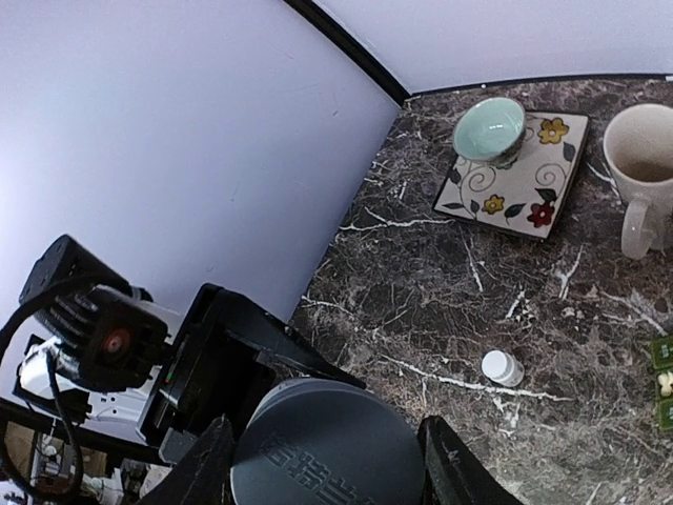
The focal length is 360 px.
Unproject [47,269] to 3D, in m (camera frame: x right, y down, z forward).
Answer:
(-0.174, 0.010, 0.179)

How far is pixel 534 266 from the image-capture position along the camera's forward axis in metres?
0.396

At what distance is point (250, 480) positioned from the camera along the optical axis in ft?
0.248

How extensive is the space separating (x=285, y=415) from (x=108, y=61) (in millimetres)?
674

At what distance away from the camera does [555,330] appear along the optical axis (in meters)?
0.342

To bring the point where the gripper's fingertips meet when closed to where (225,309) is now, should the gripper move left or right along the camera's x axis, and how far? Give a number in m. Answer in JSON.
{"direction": "left", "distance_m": 0.053}

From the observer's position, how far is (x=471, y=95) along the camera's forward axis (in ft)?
2.019

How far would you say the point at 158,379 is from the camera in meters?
0.178

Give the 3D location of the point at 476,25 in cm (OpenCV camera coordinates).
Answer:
(25.8, -39.0, 49.8)

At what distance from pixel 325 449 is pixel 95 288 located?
10.2 centimetres

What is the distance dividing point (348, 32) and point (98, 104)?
537 mm

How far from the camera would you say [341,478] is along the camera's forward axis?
0.252 ft

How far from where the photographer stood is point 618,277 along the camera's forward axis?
0.306 metres

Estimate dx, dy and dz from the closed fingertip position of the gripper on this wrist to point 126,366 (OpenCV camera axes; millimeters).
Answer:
(-84, -5, 36)

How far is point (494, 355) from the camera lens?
33.2cm

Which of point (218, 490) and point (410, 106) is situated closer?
point (218, 490)

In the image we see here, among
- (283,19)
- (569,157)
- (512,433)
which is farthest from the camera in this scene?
(283,19)

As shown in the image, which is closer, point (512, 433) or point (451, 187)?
point (512, 433)

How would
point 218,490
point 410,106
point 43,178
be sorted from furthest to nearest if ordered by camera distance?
point 410,106, point 43,178, point 218,490

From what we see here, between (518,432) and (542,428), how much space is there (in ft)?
0.089

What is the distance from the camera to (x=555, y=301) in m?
0.357

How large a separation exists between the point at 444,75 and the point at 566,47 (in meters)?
0.287

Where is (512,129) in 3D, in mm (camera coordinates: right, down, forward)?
(266, -176, 449)

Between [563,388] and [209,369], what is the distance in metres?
0.348

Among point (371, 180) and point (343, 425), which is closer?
point (343, 425)

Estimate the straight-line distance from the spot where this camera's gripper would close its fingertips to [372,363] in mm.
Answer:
447

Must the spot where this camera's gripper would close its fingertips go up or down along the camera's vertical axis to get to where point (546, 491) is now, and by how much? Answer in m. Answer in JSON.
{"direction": "down", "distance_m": 0.191}
